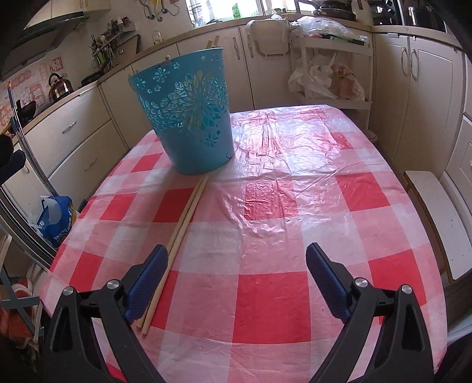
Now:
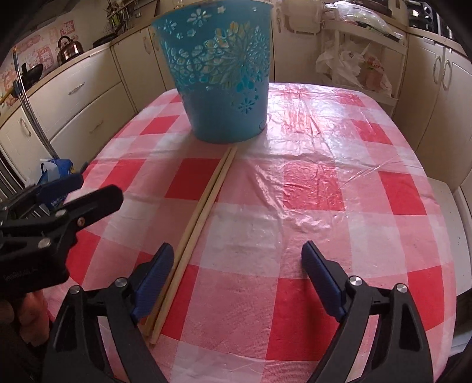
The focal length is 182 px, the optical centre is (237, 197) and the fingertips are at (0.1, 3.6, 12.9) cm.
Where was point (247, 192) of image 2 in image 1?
[215, 212]
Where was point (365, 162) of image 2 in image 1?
[322, 170]
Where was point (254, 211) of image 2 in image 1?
[220, 226]
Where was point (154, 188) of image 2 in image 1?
[144, 216]
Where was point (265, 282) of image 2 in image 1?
[228, 278]
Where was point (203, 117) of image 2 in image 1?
[178, 155]
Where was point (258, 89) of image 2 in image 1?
[219, 125]
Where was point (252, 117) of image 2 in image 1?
[218, 149]
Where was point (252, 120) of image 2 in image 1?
[219, 152]
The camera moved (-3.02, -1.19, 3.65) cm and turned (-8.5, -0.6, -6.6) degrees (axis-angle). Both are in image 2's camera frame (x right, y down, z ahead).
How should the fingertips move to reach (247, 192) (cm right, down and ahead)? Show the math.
In image 1: (215, 212)
Lens distortion: small
Without the rotation = (215, 212) rotated by (8.5, 0.6, 6.6) degrees = (217, 182)
Shift in x = 217 - 247 = -30 px
Pixels from centre = 217 - 237 = -20 px
Depth = (focal length * move right - pixels from centre * move ahead) / shift = (182 * (-3.02) - (-20) * 3.65) / (-30) = (-549.64 - (-73)) / (-30) = -476.64 / (-30) = 15.9 cm
Right of the camera = (x - centre x) * depth / focal length = (247 - 237) * 15.9 / 182 = 0.9 cm
Down from the camera = (y - centre y) * depth / focal length = (192 - 197) * 15.9 / 182 = -0.4 cm
Offset = (right, down, depth) - fingertips = (0.9, -0.4, 15.9) - (0.1, 3.6, 12.9) = (0.8, -4.0, 3.0) cm
Between the fingers? no
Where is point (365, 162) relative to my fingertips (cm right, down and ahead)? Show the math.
In image 1: (322, 170)
Lens distortion: too large to triangulate
Depth by eye: about 16.5 cm
Right of the camera: about 14.5 cm
Down from the camera: about -4.0 cm
Offset = (right, down, depth) - fingertips = (14.5, -4.0, 16.5) - (0.1, 3.6, 12.9) = (14.4, -7.6, 3.6) cm
Between the fingers? no
